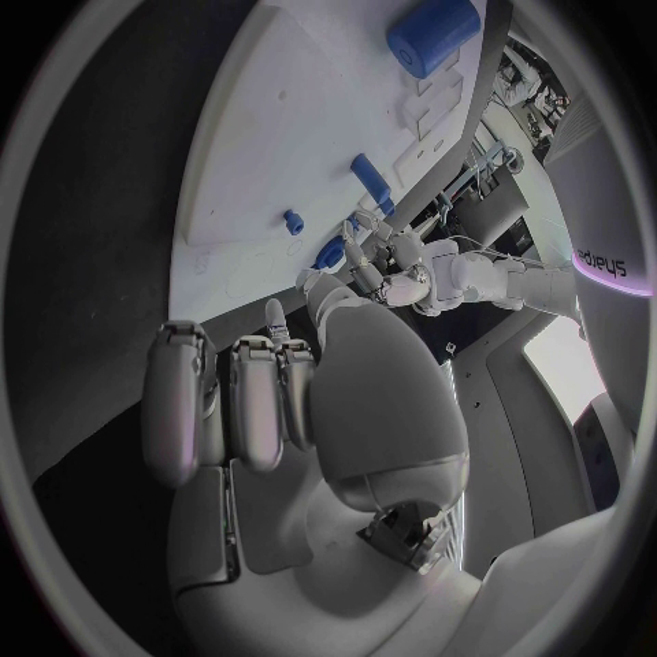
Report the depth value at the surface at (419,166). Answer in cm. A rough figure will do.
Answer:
Looks like 23 centimeters.
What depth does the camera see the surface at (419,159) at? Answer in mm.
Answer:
211 millimeters, roughly.
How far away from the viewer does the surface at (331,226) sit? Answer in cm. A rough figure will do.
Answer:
It's about 23 centimeters away.
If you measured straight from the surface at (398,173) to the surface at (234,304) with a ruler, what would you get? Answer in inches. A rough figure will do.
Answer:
About 11 inches apart.
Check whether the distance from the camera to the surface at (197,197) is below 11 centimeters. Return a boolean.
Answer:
True
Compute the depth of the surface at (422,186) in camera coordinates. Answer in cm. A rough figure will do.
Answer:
35 centimeters.
